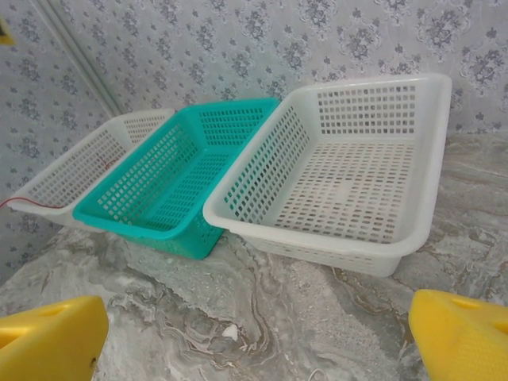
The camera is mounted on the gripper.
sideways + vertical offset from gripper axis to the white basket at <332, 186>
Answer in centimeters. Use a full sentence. To line the gripper up with the white basket at <332, 186> in its own frame, it should move 12.5 centimetres to the right and 13.6 centimetres down.
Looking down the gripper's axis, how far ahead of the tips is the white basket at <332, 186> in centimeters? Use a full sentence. The approach depth from the fingertips to the white basket at <332, 186> is about 38.7 centimetres.
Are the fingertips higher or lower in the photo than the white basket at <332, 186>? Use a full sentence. The fingertips are lower in the photo.
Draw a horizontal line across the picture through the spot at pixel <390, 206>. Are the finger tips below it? Yes.
